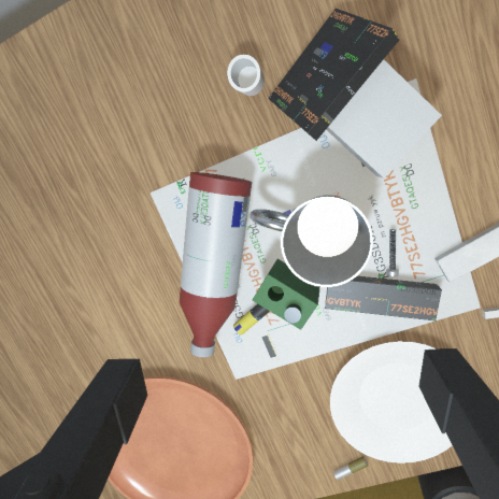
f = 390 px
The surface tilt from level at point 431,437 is 28 degrees.
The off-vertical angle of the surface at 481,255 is 90 degrees.
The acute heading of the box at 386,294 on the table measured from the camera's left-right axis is 3 degrees.
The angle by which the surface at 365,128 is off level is 0 degrees.
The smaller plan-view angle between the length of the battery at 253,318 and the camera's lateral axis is 44 degrees.
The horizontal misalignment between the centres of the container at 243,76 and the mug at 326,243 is 7 inches.
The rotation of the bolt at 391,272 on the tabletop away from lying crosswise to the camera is 85 degrees.
